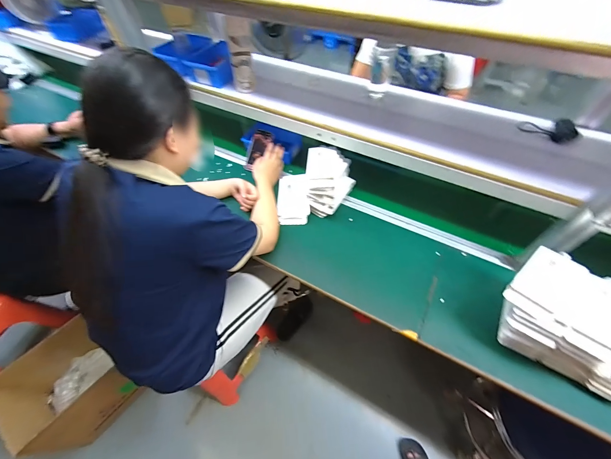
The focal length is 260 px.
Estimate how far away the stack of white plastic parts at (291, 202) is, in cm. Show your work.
Edges: (291, 174), (295, 225)
Real size ≈ 16.2 cm
Size in pixels = √((295 - 291)² + (225 - 174)²) = 51 px
Distance = focal length · real size / size in pixels = 260 · 16.2 / 51 = 82.6 cm
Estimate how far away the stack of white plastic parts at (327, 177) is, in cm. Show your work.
Edges: (323, 146), (323, 217)
Real size ≈ 21.9 cm
Size in pixels = 217 - 146 = 71 px
Distance = focal length · real size / size in pixels = 260 · 21.9 / 71 = 80.2 cm
